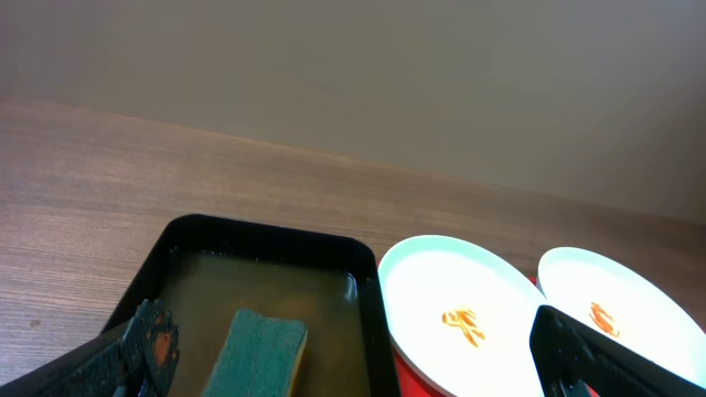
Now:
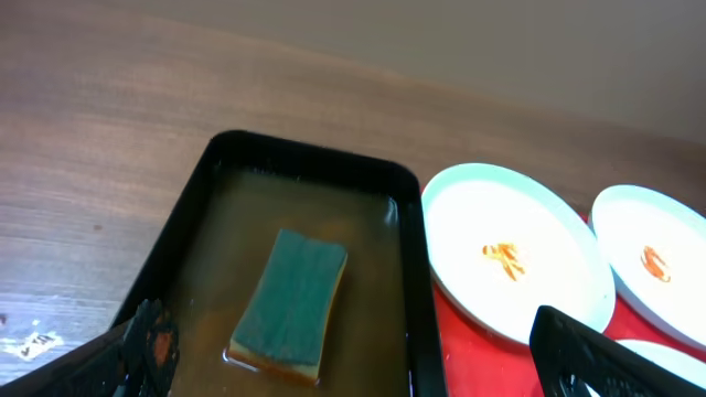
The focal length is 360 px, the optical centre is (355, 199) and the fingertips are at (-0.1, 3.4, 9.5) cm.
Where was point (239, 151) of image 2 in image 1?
[196, 235]
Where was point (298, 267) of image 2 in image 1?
[256, 347]
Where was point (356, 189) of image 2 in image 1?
[314, 266]
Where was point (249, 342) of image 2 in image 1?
out of view
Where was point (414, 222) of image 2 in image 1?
[372, 295]
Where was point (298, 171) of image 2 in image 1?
[256, 252]
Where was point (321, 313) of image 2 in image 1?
[281, 395]
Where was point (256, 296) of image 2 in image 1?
[210, 382]
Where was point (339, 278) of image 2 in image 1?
[299, 356]
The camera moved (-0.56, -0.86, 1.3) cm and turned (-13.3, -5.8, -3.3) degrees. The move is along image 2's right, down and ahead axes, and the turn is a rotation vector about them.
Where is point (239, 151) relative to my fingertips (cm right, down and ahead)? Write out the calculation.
In image 1: (196, 235)
Lens distortion: small
Corrected for the turn = (196, 235) rotated by (13.3, 5.8, 3.3) degrees = (238, 143)
Parallax in y = 143 − 151 = -8 px, too small to triangulate
Estimated depth ≈ 32.5 cm
Right of the camera = (x − centre x) × depth ÷ focal length = (239 − 355) × 32.5 ÷ 360 = -10.5 cm
Down from the camera = (y − centre y) × depth ÷ focal length = (151 − 199) × 32.5 ÷ 360 = -4.3 cm
Offset = (right, down, depth) − fingertips = (-10.5, -4.3, 32.5) − (-0.1, 3.4, 9.5) = (-10.4, -7.7, 23.0) cm
Between the fingers? no
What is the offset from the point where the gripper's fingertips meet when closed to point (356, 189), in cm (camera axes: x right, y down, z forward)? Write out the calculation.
In image 1: (314, 266)
Lens distortion: small
Corrected for the turn = (314, 266) rotated by (13.3, 5.8, 3.3) degrees = (350, 180)
Parallax in y = 180 − 189 = -9 px, too small to triangulate
Estimated depth ≈ 34.8 cm
Right of the camera = (x − centre x) × depth ÷ focal length = (356 − 355) × 34.8 ÷ 360 = 0.1 cm
Down from the camera = (y − centre y) × depth ÷ focal length = (189 − 199) × 34.8 ÷ 360 = -1.0 cm
Offset = (right, down, depth) − fingertips = (0.1, -1.0, 34.8) − (-0.1, 3.4, 9.5) = (0.2, -4.4, 25.3) cm
Between the fingers? no
